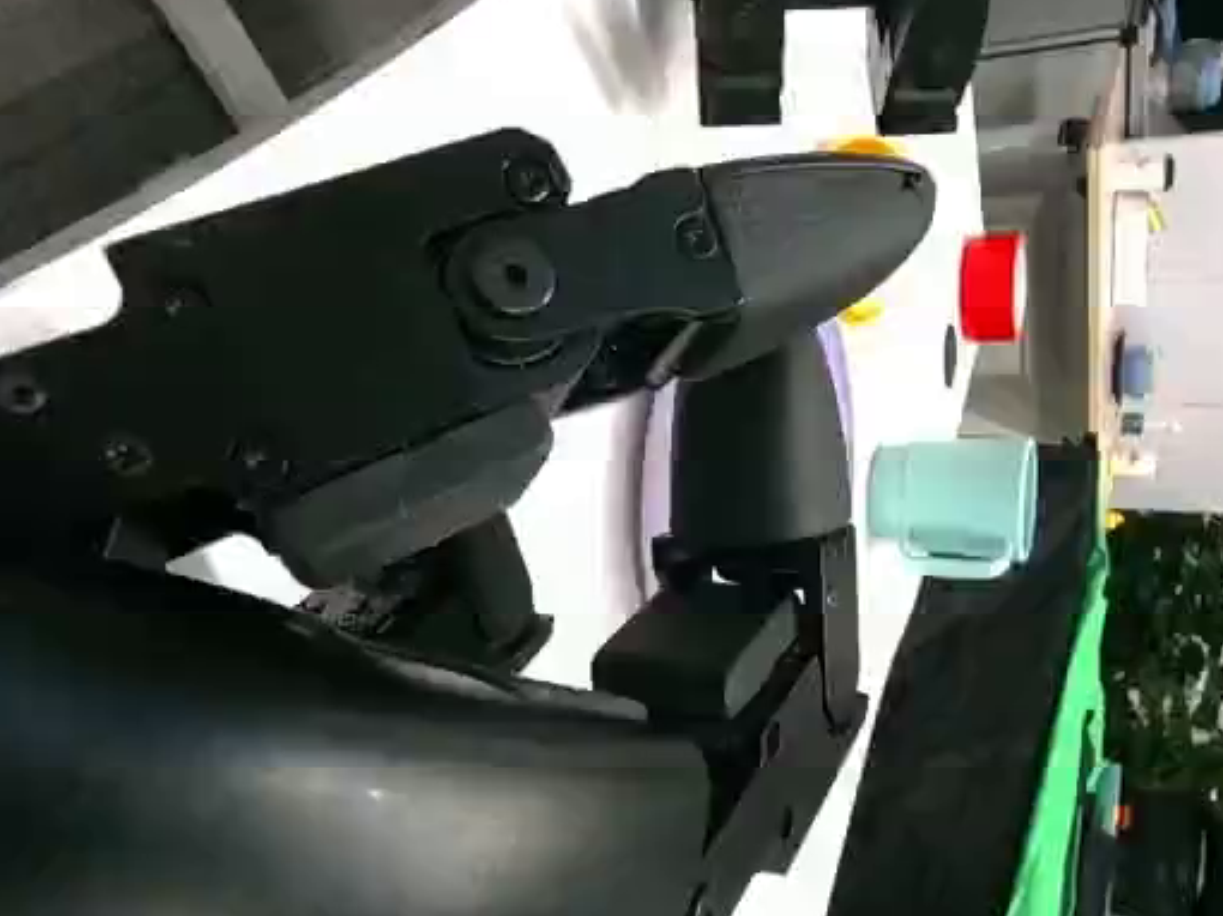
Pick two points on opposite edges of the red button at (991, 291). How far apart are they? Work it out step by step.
True size ≈ 9.6 cm
Endpoints: (991, 233), (991, 344)
Size in the image = 344 − 233 = 111 px
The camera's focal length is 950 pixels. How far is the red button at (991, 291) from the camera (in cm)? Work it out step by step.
Distance = focal length × true size ÷ size in the image = 950 × 9.6 ÷ 111 = 82.2 cm
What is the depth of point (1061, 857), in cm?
100.9
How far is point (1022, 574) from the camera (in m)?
1.105
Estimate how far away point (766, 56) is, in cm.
29.3
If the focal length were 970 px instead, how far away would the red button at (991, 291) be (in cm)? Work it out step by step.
Distance = focal length × true size ÷ size in the image = 970 × 9.6 ÷ 111 = 83.9 cm
